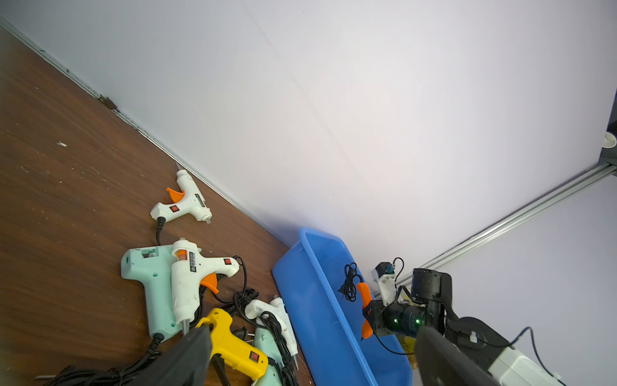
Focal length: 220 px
In the image, the sideways direction toward the yellow glue gun near (241, 355) for the gripper is left.
Horizontal direction the orange trigger near (176, 196) must be moved in the image to align with the gripper: right.
Sliding the yellow glue gun near (241, 355) over to the orange trigger near (176, 196) would move it in the image in this vertical direction: up.
